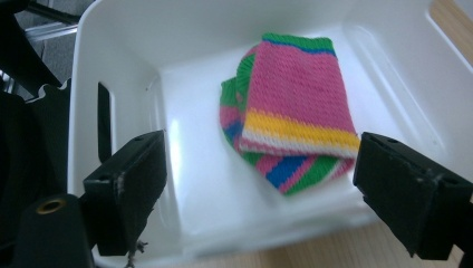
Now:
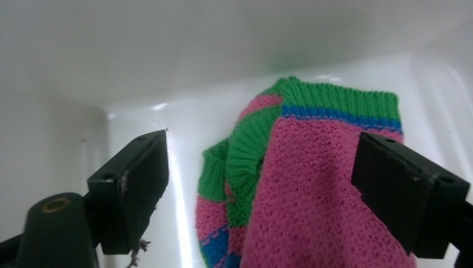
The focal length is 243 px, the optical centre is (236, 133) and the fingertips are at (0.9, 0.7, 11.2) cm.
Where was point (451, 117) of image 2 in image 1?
[370, 54]
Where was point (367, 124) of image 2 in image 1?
[313, 52]
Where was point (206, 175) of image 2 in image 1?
[224, 94]
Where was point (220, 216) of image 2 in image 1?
[234, 113]
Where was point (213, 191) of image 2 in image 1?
[229, 100]
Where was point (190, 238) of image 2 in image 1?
[217, 128]
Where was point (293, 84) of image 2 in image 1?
[269, 33]
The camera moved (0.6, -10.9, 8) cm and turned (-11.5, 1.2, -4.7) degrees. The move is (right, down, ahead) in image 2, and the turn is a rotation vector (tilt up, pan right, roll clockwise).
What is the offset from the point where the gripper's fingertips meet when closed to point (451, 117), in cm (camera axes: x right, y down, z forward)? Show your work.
In image 1: (370, 54)
Lens distortion: small
Corrected for the turn = (370, 54) rotated by (11.5, -1.2, 4.7) degrees = (383, 9)
Shift in y = 9 - 117 = -108 px
Pixels from centre = 9 - 133 = -124 px
Depth = (focal length × move down - pixels from centre × move ahead) / shift = (243 × (-10.9) - (-124) × 8) / (-108) = (-2648.7 - (-992)) / (-108) = -1656.7 / (-108) = 15.3 cm
Right of the camera ≈ 13.7 cm
Down from the camera ≈ -1.0 cm
Offset = (right, down, depth) - fingertips = (13.7, -1.0, 15.3) - (0.9, 0.7, 11.2) = (12.8, -1.7, 4.1) cm
Between the fingers? no
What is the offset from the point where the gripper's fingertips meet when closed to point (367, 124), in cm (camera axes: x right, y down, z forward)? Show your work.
In image 1: (313, 52)
Lens distortion: small
Corrected for the turn = (313, 52) rotated by (11.5, -1.2, 4.7) degrees = (323, 1)
Shift in y = 1 - 124 = -123 px
Pixels from centre = 1 - 133 = -132 px
Depth = (focal length × move down - pixels from centre × move ahead) / shift = (243 × (-10.9) - (-132) × 8) / (-123) = (-2648.7 - (-1056)) / (-123) = -1592.7 / (-123) = 12.9 cm
Right of the camera = (x - centre x) × depth / focal length = (367 - 236) × 12.9 / 243 = 7.0 cm
Down from the camera = (y - centre y) × depth / focal length = (124 - 133) × 12.9 / 243 = -0.5 cm
Offset = (right, down, depth) - fingertips = (7.0, -0.5, 12.9) - (0.9, 0.7, 11.2) = (6.1, -1.2, 1.7) cm
Between the fingers? no
